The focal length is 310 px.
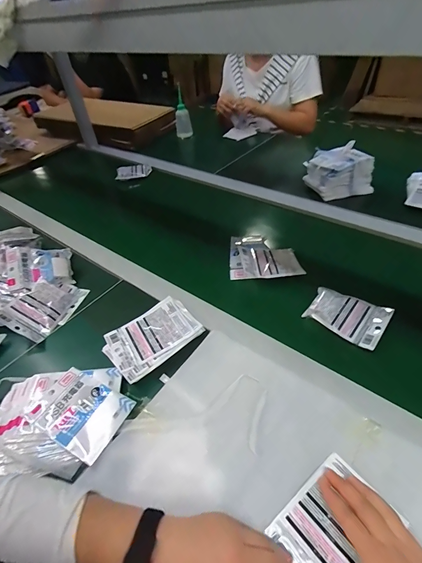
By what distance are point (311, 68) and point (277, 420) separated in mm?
1240

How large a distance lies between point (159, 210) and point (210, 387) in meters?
0.874

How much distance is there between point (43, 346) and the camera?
587 mm

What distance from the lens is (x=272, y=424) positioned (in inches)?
17.21

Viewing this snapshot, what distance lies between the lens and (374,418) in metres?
0.426

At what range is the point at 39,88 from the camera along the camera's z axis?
1.884 metres

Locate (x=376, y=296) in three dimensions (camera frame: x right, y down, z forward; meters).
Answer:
(0.407, 0.037, 0.772)

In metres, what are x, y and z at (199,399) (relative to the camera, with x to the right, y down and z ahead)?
(-0.017, 0.176, 0.470)

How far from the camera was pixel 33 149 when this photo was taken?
1318 millimetres

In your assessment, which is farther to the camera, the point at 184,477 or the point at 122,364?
the point at 122,364

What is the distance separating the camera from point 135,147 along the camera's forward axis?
1.239m

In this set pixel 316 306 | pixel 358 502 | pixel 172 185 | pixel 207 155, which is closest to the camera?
pixel 358 502

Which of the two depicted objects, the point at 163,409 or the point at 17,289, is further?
the point at 17,289

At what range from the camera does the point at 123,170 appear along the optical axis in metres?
1.074

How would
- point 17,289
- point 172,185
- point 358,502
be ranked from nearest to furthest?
point 358,502, point 17,289, point 172,185

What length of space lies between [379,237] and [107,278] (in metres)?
0.643

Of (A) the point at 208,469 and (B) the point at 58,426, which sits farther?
(B) the point at 58,426

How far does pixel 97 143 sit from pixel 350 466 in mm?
1366

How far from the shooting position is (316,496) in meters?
0.374

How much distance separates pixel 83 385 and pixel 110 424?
0.082 m

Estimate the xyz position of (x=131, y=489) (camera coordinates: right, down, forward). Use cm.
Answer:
(-10.0, 26.0, 39.2)

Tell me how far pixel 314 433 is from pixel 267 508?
0.111m

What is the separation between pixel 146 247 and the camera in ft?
4.477
